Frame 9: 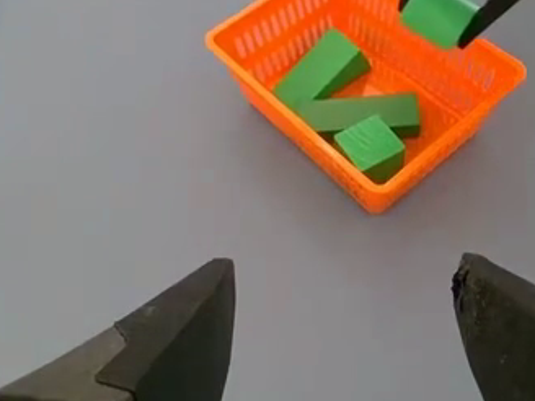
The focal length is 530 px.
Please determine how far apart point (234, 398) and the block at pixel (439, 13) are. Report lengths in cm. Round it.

22

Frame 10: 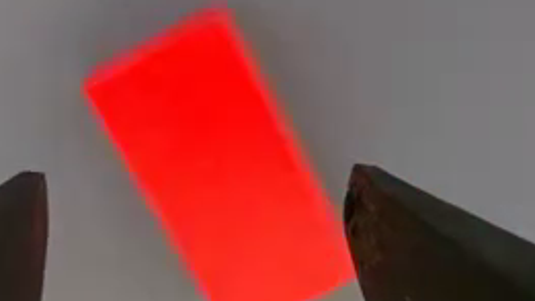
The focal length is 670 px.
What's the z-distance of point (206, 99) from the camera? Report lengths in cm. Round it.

13

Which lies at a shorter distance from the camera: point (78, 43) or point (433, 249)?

point (433, 249)

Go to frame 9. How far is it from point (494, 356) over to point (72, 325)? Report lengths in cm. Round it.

27

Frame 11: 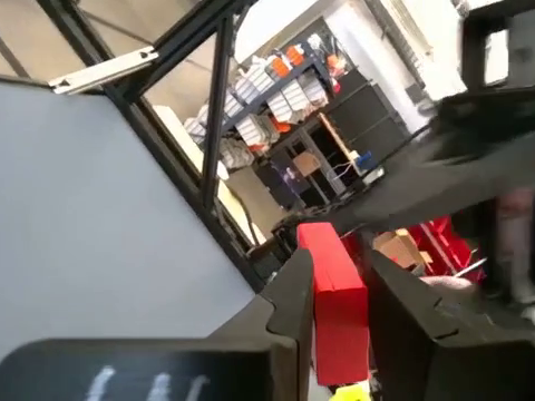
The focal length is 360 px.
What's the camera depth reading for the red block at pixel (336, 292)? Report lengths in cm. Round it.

9

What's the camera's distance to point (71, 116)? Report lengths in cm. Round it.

48

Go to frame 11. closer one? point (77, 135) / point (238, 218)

point (77, 135)

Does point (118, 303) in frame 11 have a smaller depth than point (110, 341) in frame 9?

no

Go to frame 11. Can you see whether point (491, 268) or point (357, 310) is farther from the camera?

point (491, 268)

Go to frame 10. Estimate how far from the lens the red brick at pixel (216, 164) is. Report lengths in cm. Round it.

13

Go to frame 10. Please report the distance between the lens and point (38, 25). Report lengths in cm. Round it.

13

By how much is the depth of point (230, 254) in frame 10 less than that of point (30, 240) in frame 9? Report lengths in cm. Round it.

20

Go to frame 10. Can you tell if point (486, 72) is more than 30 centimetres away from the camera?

no

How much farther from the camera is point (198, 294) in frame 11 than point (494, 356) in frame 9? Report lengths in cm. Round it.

38

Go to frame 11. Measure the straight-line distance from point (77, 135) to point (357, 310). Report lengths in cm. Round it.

46

